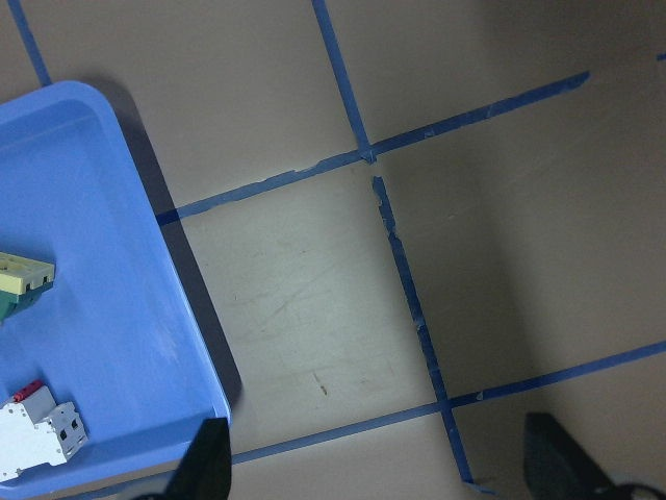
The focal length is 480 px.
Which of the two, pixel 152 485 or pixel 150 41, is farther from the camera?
pixel 152 485

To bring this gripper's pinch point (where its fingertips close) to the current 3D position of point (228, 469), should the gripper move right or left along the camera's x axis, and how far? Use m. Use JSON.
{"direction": "left", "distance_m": 0.044}

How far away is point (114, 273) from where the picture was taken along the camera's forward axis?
434 millimetres

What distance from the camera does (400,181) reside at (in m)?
0.41

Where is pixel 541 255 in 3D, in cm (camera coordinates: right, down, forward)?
(17.5, 0.3, 41.0)

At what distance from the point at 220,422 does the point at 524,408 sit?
0.37 meters

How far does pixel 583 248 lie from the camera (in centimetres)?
40.7

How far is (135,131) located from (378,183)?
0.689 feet

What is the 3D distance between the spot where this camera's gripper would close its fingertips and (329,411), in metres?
0.30

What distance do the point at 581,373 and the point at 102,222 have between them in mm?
444

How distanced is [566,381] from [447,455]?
0.13 metres

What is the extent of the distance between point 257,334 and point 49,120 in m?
0.25

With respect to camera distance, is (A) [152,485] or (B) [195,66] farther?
(A) [152,485]

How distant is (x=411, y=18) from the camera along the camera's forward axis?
380 millimetres

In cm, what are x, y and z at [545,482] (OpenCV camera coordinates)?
(5.7, 6.2, 13.0)

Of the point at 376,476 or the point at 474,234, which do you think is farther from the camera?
the point at 376,476

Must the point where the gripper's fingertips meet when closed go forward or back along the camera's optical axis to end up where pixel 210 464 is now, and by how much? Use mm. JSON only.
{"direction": "back", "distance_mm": 36}

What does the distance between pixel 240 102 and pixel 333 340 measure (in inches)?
8.65

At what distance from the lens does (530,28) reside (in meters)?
0.38

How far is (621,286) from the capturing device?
411mm

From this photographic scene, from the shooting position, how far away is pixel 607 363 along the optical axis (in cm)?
42.5

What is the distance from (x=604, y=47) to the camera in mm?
376

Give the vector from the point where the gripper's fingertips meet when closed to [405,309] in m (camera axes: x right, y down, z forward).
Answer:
(0.049, -0.006, 0.266)

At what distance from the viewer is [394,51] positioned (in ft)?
1.26

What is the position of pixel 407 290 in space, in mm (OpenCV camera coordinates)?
(63, 33, 422)
